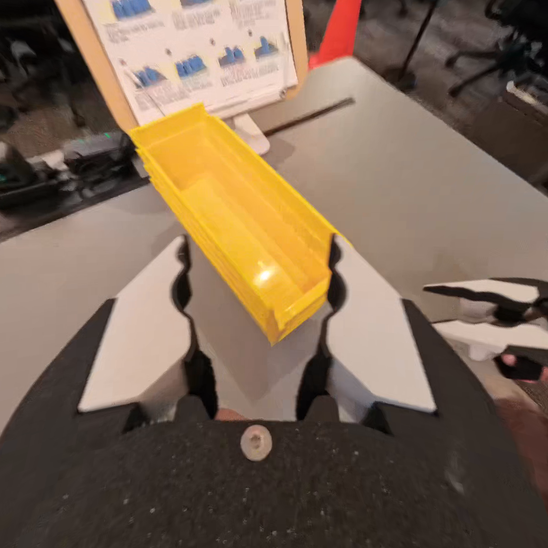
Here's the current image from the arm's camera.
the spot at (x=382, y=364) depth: 7.2 cm.
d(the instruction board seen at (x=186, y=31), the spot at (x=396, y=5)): 318.5 cm.
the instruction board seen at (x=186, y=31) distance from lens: 34.0 cm.
